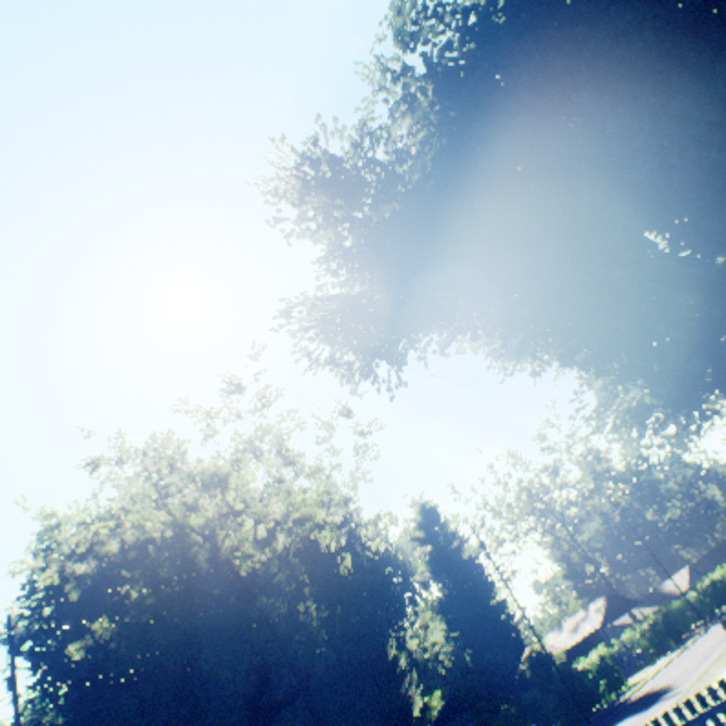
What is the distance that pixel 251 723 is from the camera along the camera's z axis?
57550 millimetres

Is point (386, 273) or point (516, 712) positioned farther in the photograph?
point (516, 712)

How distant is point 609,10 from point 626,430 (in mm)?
19073

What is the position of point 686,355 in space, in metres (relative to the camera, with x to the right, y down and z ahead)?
(15.52, -0.49, 27.13)

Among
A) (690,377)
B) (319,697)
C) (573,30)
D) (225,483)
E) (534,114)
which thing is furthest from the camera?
(319,697)

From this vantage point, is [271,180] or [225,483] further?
[225,483]

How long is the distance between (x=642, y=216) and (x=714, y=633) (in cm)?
2847

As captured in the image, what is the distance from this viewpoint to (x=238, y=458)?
98.9 ft

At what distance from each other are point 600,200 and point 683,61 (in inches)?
183

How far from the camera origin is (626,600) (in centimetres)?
6318

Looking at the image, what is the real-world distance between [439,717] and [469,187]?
52263 mm

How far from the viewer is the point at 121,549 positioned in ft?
112

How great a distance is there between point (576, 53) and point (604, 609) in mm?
55873

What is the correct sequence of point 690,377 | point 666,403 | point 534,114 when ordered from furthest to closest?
point 690,377 → point 666,403 → point 534,114

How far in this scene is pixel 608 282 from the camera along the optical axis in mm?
25814

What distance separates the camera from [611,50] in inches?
635

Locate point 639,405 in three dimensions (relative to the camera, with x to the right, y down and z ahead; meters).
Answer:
(13.83, 1.93, 28.66)

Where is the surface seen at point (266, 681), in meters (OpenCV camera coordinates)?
(-8.38, 27.93, 55.53)

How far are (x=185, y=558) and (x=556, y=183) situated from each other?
2527 centimetres

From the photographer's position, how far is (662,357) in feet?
94.3

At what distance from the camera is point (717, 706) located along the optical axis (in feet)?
26.0

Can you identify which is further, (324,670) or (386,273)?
(324,670)

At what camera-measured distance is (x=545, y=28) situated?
16627mm
